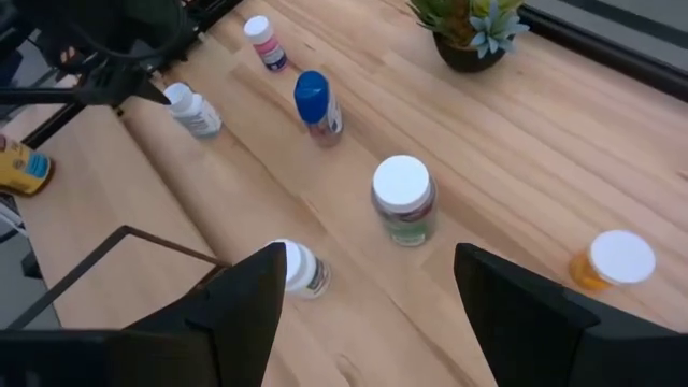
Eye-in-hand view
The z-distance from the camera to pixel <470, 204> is 40.5 centimeters.
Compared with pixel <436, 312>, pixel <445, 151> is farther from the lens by 7.0 centimeters.
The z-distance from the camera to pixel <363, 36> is 55.0 centimeters.
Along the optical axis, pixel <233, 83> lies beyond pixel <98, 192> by 8.4 centimeters.
